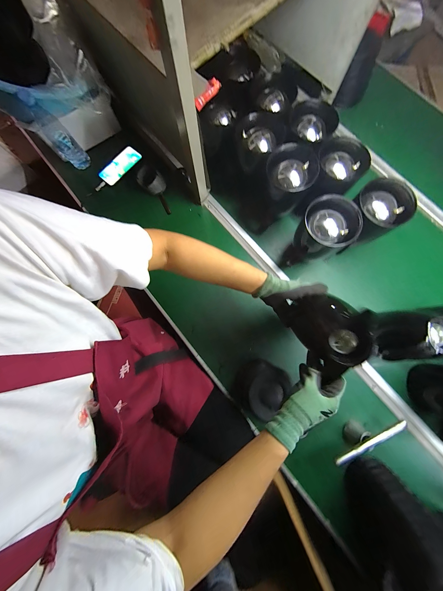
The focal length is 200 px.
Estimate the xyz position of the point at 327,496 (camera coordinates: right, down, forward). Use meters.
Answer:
(0.264, 0.501, 0.499)

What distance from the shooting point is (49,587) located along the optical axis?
18.4 centimetres

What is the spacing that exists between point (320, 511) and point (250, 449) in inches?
16.21

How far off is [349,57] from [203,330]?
0.94 metres

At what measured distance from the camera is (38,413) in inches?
7.14

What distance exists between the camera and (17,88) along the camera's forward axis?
51.8 centimetres

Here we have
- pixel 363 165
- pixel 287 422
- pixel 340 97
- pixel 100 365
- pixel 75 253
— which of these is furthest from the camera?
pixel 340 97

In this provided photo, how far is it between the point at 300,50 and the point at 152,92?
0.51 metres

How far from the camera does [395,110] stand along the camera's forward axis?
0.69m

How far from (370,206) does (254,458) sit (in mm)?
615

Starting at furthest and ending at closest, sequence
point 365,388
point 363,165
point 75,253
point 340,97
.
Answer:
point 340,97, point 365,388, point 363,165, point 75,253

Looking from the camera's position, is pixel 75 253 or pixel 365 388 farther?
pixel 365 388

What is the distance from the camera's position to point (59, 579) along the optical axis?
0.628ft

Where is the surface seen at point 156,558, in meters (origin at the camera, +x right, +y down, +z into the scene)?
(-0.076, 0.308, 0.234)

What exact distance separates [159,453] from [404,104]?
1297mm

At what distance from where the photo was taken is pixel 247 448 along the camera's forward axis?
1.078 feet

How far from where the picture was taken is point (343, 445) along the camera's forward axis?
0.53m

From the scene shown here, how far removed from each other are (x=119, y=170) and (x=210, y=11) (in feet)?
1.56

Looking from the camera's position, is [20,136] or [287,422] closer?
[287,422]

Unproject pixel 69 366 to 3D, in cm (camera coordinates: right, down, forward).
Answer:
(-16.1, 7.5, 21.1)

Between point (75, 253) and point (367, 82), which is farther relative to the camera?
point (367, 82)

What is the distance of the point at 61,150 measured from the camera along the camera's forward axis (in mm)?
681

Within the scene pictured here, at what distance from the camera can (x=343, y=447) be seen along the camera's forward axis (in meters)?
0.53
